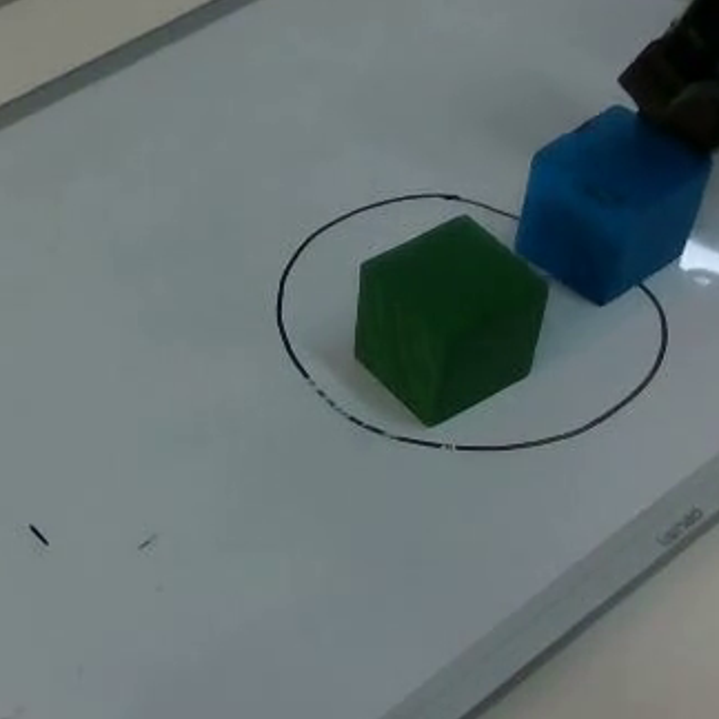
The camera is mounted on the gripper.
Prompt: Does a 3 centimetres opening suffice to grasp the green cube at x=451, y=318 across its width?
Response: no

